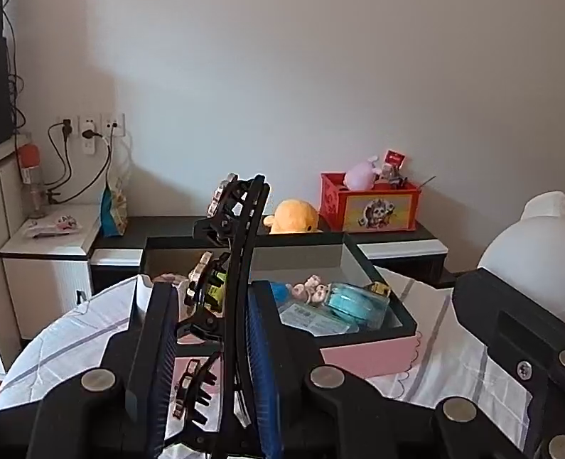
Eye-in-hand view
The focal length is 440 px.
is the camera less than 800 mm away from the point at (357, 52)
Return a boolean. False
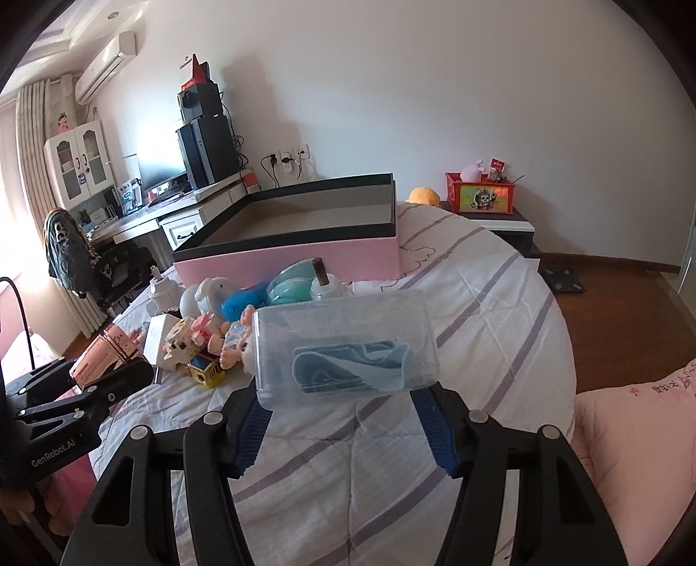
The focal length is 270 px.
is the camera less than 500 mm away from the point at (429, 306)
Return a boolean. True
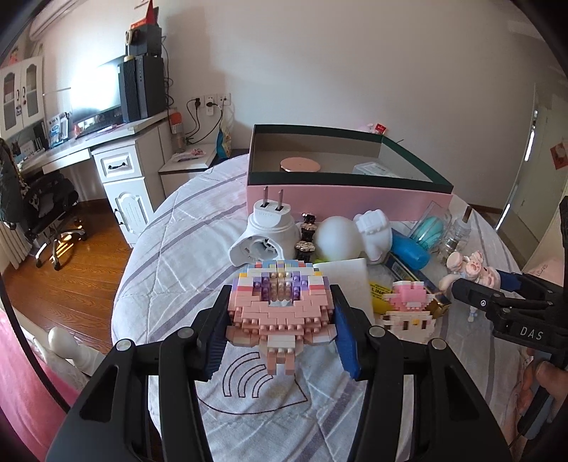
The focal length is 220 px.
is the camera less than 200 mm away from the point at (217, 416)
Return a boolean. True
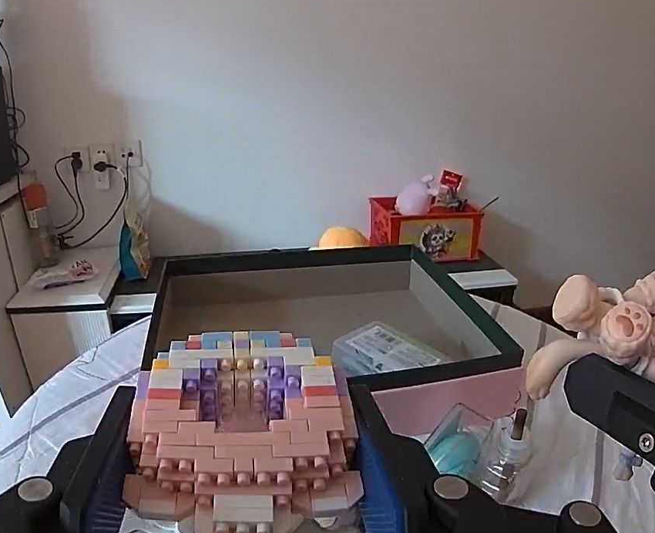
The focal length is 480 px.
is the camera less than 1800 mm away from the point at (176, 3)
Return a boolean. True
